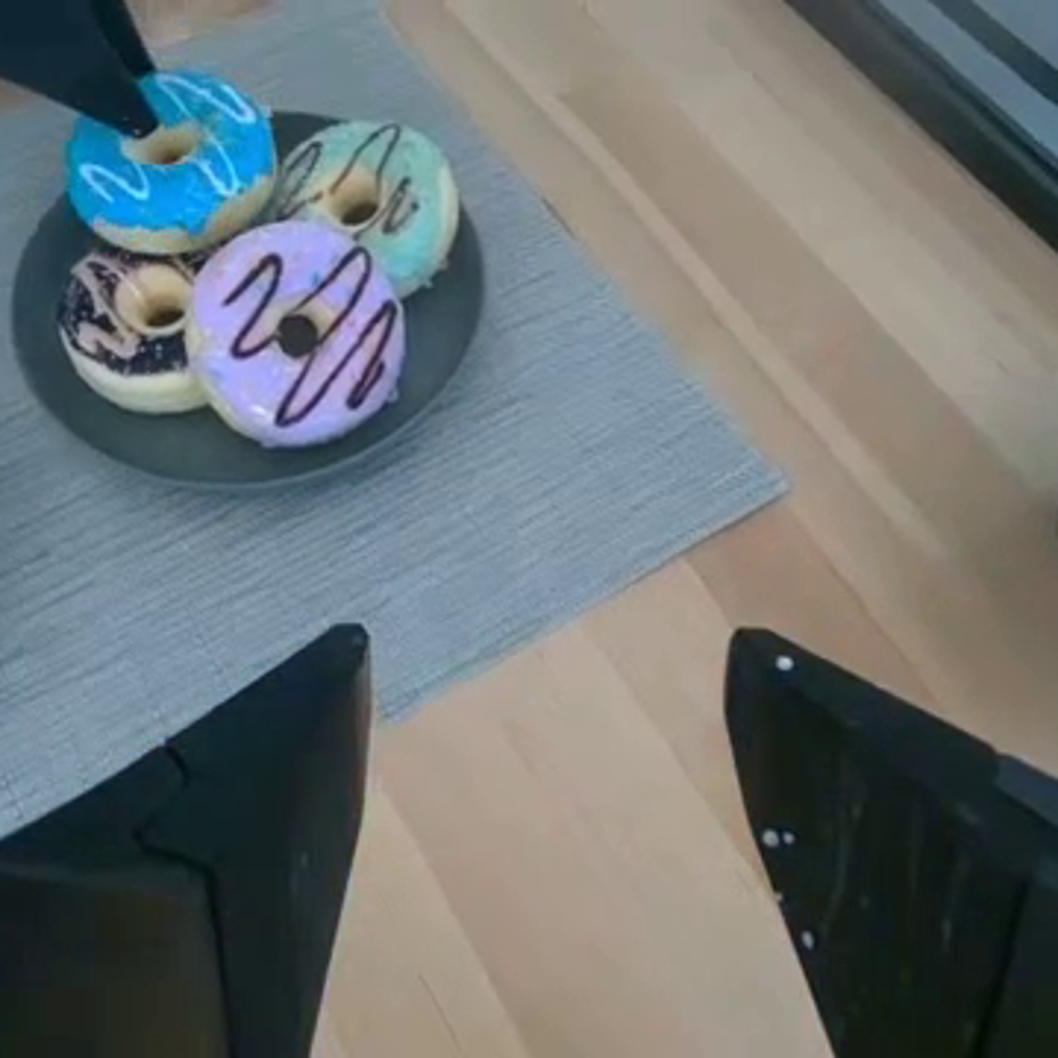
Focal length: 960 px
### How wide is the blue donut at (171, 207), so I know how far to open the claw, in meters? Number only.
0.079

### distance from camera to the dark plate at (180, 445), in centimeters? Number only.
37.3

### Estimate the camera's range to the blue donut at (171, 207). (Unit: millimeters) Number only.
367

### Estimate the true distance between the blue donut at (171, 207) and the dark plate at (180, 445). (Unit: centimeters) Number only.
9.2

